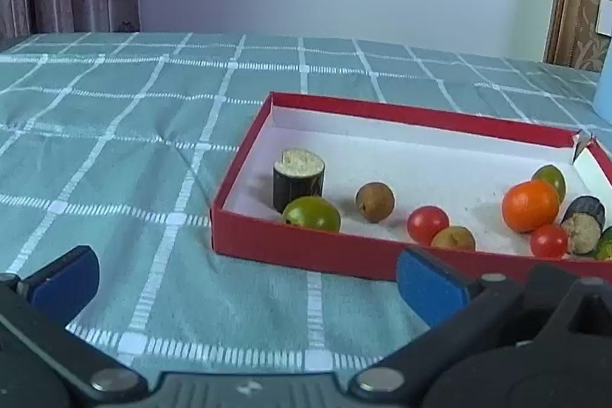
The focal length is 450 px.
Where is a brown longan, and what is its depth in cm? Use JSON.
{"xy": [374, 202], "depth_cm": 28.7}
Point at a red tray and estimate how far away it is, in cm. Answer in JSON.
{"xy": [363, 258], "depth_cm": 23.7}
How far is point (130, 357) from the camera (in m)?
0.194
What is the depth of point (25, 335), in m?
0.068
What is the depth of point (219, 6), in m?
1.297
